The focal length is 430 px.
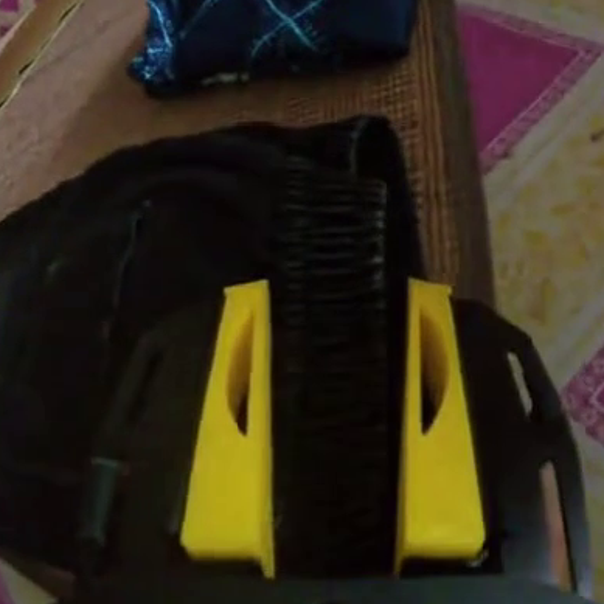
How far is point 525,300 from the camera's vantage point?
223 millimetres

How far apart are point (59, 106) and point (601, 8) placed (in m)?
0.853

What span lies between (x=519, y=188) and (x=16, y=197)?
29.34 inches

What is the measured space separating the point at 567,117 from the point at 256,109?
0.893ft

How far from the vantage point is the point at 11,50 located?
145.0cm

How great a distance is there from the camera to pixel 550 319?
212mm

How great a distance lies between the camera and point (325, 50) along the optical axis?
0.333 meters

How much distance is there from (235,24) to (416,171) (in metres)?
0.262

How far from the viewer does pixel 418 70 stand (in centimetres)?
31.0

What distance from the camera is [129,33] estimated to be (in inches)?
27.17

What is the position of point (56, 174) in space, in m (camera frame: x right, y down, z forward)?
(-0.367, -0.183, 0.579)

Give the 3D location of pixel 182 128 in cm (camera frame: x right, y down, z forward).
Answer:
(-13.1, -18.6, 44.3)

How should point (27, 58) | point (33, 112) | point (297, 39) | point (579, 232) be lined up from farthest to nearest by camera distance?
1. point (27, 58)
2. point (33, 112)
3. point (297, 39)
4. point (579, 232)

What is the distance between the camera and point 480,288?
236 mm

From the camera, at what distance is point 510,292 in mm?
229

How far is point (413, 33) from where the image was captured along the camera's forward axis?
1.064 ft

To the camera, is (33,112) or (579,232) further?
(33,112)

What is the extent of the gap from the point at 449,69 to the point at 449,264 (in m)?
0.169

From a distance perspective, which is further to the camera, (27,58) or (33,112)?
(27,58)

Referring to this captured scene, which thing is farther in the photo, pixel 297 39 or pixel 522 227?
pixel 297 39

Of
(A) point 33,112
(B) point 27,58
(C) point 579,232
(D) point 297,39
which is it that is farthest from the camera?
(B) point 27,58

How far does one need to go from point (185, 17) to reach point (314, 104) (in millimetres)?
235

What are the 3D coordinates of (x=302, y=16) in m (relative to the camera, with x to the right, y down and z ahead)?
(-0.003, -0.250, 0.337)
